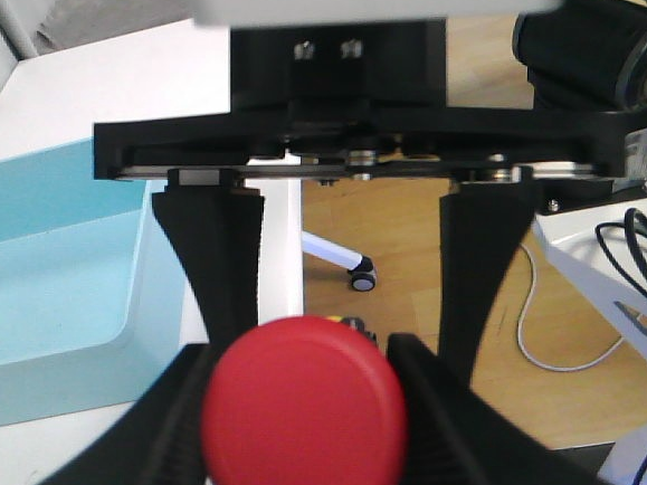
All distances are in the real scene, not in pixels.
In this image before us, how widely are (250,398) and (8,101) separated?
803 millimetres

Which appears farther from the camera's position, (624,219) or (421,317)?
(421,317)

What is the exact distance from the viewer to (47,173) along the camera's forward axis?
1.824 ft

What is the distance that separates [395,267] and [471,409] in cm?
157.6

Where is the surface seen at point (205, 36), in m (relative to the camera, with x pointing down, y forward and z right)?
(-0.295, 0.769, -0.170)

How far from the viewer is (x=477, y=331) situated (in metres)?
0.177

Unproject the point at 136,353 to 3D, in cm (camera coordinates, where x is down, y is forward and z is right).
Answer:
(7.8, 39.2, -13.2)

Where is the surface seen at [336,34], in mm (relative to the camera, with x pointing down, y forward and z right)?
(-53, 138, 3)

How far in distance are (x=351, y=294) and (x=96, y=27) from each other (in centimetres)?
97.6

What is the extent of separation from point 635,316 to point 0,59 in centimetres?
89.1

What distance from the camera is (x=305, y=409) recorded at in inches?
3.54

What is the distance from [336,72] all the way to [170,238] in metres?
0.078

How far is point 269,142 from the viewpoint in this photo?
15.4 cm

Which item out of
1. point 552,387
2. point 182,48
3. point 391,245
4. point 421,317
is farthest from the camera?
point 391,245

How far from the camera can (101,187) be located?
56.4 centimetres

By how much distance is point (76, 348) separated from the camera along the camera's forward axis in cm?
36.9

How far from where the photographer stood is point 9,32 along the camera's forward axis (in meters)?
0.865

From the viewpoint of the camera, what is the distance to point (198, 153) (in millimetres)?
164

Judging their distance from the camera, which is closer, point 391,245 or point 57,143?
point 57,143

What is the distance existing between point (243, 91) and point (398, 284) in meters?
1.488

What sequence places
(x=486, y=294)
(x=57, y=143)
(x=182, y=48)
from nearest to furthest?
(x=486, y=294) → (x=57, y=143) → (x=182, y=48)

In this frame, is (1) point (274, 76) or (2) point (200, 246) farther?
(2) point (200, 246)

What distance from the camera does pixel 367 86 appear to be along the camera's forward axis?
0.444ft
